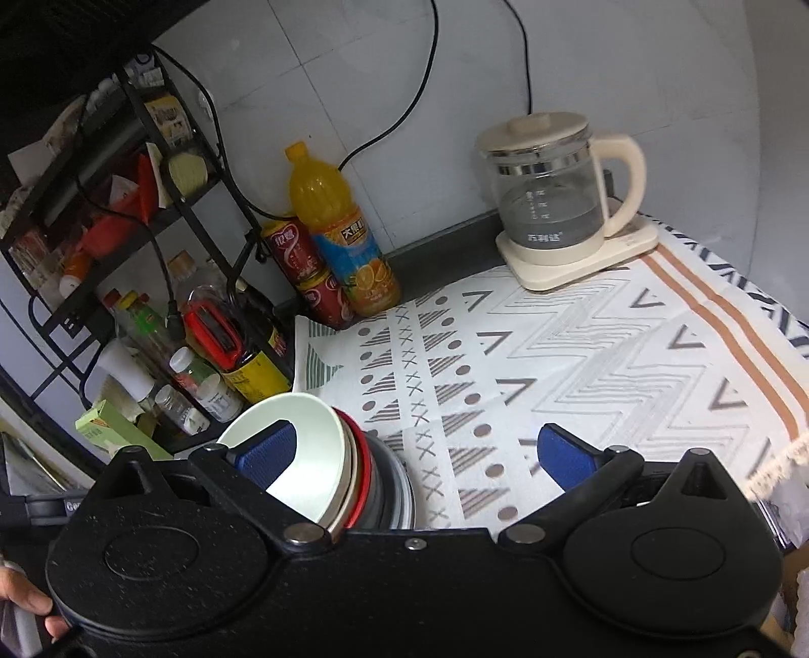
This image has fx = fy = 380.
1. Determine the physical width of the orange juice bottle.
(1) 3.7 cm
(2) 7.3 cm
2
2. Please tell me whether the orange juice bottle or the cloth at (658,355) is farther from the camera.
(1) the cloth
(2) the orange juice bottle
2
3. What's the 3D distance the orange juice bottle at (324,204) to the cloth at (658,355)?
(1) 129.6 cm
(2) 222.9 cm
(3) 43.8 cm
(4) 75.3 cm
3
